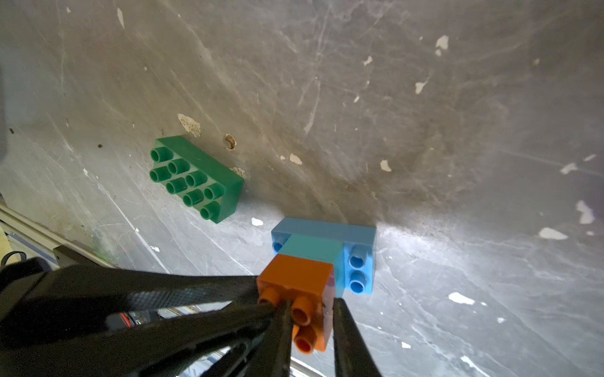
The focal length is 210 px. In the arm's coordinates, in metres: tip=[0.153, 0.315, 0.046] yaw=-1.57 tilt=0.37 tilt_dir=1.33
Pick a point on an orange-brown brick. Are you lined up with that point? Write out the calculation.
Orange-brown brick: pixel (294, 279)
Where the gripper would land: (310, 310)
Gap right in the image ≈ -0.006 m
Gap up in the image ≈ 0.016 m
Image right, in the arm's axes = (cos(yaw), sin(yaw)) = (cos(-1.57), sin(-1.57)) = (0.001, -1.000)
Image up, in the arm's axes = (-sin(yaw), cos(yaw)) = (1.000, 0.001)
Move = gap right · image right + gap up · image up = -0.006 · (0.001, -1.000) + 0.016 · (1.000, 0.001) = (0.016, 0.006) m
New position = tip + move = (0.153, 0.315) + (0.016, 0.006) = (0.169, 0.321) m
Length of the move = √(0.016² + 0.006²) = 0.017 m
Lined up (within 0.02 m)? 0.017 < 0.02, so yes
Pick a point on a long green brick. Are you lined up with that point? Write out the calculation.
Long green brick: pixel (193, 177)
Where the gripper would land: (310, 310)
Gap right in the image ≈ -0.085 m
Gap up in the image ≈ 0.040 m
Image right, in the arm's axes = (cos(yaw), sin(yaw)) = (cos(-1.57), sin(-1.57)) = (0.001, -1.000)
Image up, in the arm's axes = (-sin(yaw), cos(yaw)) = (1.000, 0.001)
Move = gap right · image right + gap up · image up = -0.085 · (0.001, -1.000) + 0.040 · (1.000, 0.001) = (0.040, 0.085) m
New position = tip + move = (0.153, 0.315) + (0.040, 0.085) = (0.193, 0.400) m
Length of the move = √(0.040² + 0.085²) = 0.094 m
Lined up (within 0.02 m)? 0.094 ≥ 0.02, so no
